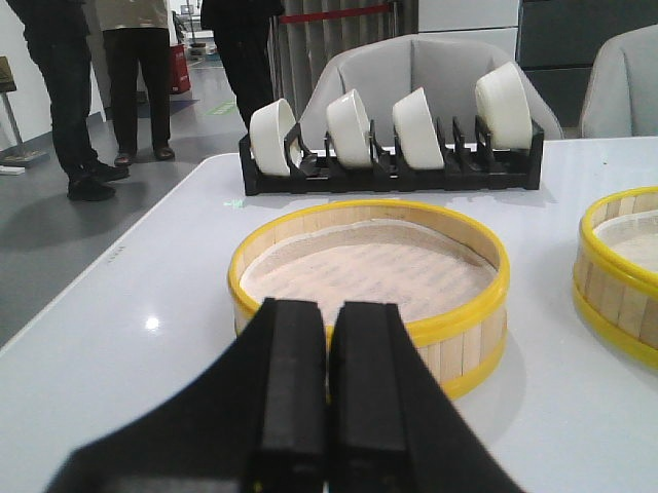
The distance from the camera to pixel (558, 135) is 88.6 centimetres.
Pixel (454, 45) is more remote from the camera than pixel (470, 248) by 53.9 centimetres.
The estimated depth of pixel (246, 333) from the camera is 9.7 centimetres.
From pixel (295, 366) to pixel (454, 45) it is 100.9 centimetres.
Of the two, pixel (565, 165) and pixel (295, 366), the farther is pixel (565, 165).
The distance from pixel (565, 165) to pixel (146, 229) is 59.9 centimetres.
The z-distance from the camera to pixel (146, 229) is 64.2 centimetres.
